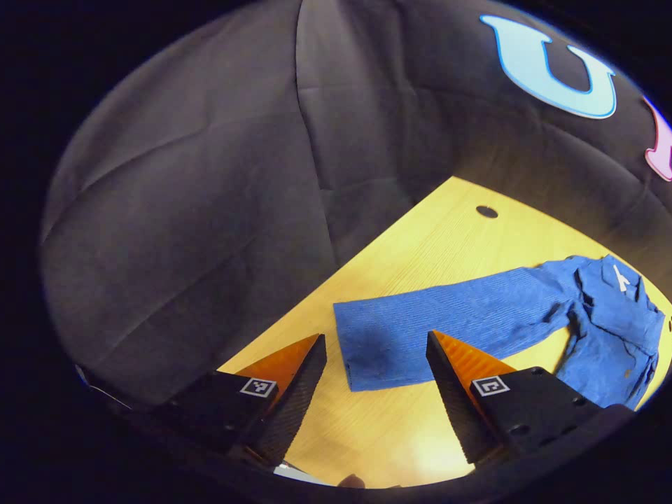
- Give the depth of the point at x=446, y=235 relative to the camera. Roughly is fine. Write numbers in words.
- thirty-nine centimetres
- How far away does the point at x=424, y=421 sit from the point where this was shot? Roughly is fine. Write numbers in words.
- sixteen centimetres
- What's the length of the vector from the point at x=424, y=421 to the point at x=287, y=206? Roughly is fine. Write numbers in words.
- fifty-eight centimetres
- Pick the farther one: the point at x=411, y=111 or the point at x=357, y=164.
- the point at x=357, y=164
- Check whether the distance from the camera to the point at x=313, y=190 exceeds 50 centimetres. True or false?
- true
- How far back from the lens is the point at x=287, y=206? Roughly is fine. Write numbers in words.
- fifty-eight centimetres
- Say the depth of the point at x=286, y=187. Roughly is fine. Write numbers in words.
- fifty-five centimetres
